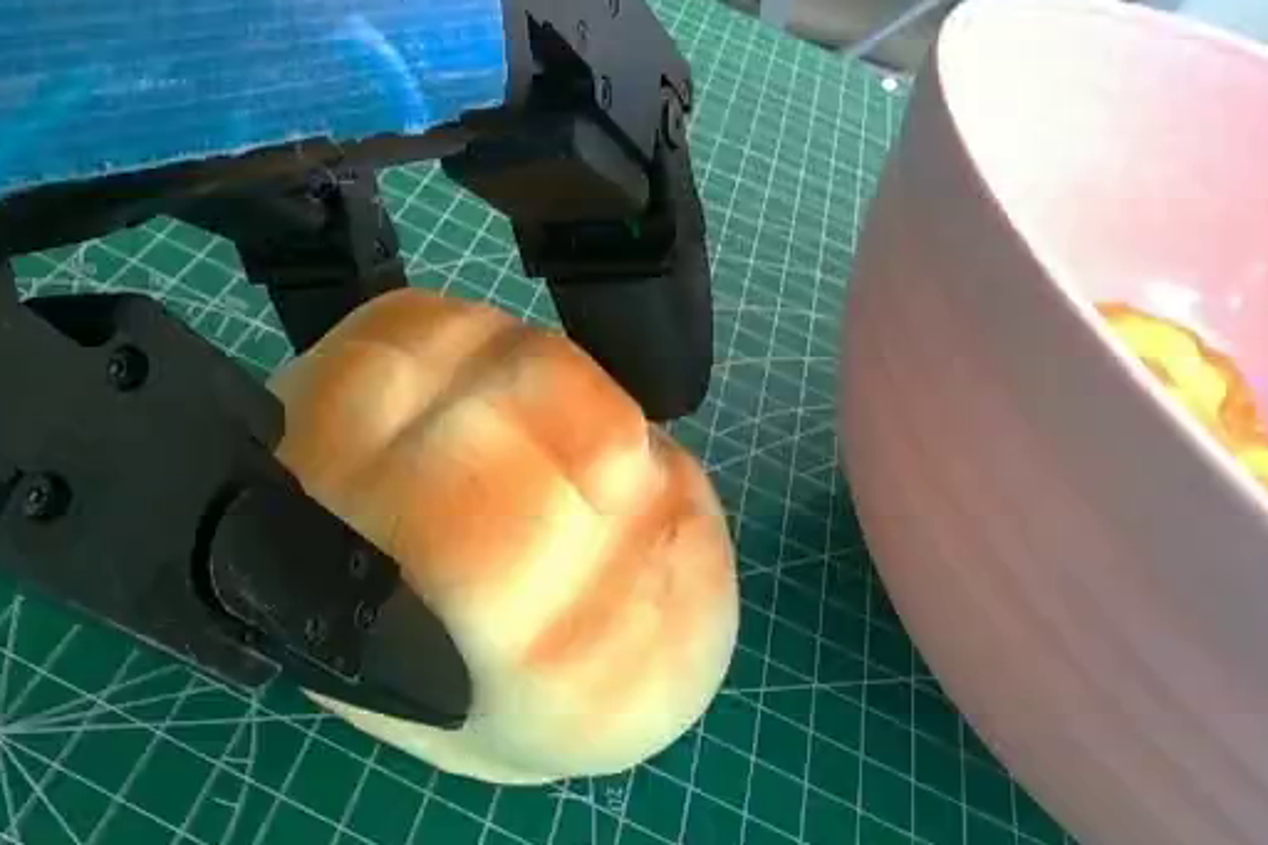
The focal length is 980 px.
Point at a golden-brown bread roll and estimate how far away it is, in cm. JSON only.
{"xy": [560, 531], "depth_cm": 13.1}
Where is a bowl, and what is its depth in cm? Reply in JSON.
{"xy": [1088, 568], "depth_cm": 11.2}
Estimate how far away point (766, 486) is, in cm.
21.1
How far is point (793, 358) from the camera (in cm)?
24.6
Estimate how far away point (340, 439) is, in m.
0.134
